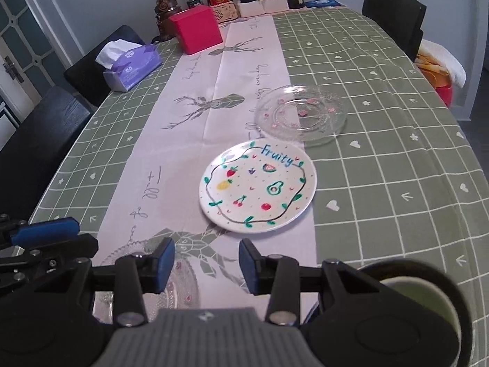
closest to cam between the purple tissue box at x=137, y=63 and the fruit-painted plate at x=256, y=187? the fruit-painted plate
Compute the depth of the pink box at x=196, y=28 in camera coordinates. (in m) 0.670 m
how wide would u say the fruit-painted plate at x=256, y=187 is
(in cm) 14.9 cm
